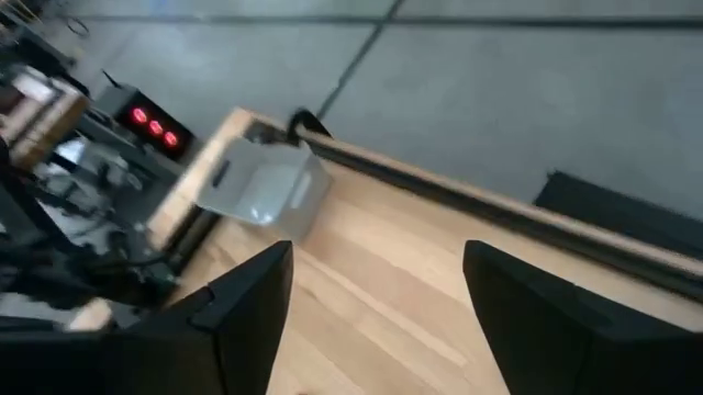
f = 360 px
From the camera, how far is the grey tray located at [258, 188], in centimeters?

64.0 cm

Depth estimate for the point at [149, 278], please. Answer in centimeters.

61.5 cm

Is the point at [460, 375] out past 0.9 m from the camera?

no

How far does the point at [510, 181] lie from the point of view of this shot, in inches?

51.2 in

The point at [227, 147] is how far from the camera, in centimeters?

61.9 cm

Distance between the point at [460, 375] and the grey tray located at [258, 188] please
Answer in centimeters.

43.9 cm

